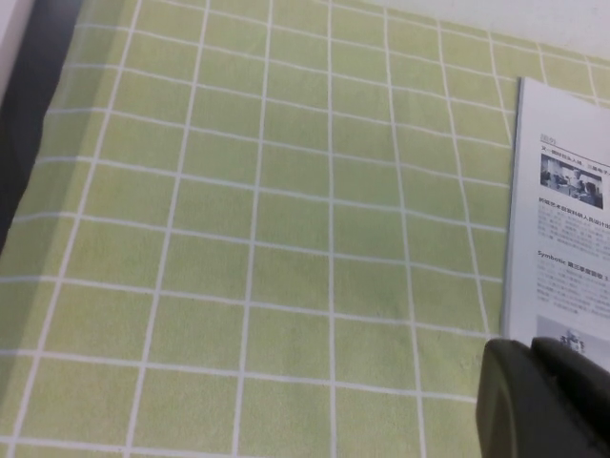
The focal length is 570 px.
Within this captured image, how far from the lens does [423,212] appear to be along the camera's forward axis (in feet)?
1.362

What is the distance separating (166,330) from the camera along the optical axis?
0.320m

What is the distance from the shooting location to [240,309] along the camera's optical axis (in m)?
0.338

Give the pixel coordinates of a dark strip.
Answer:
(38, 105)

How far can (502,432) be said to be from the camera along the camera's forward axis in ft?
0.317

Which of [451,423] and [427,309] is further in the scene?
[427,309]

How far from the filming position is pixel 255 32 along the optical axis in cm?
48.4

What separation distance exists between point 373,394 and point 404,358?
0.032m

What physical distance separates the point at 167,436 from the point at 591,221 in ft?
1.155

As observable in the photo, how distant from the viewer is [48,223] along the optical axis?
0.341m

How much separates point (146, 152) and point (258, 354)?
159 mm

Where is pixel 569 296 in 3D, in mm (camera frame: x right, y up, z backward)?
(186, -41, -403)

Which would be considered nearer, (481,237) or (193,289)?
(193,289)

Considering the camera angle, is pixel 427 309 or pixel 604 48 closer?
pixel 427 309

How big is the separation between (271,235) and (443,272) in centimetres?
11.9

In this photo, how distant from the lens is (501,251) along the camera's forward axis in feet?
1.351

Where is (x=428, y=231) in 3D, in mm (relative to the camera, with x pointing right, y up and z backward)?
(89, 5, -406)

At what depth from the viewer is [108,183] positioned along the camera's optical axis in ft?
1.196
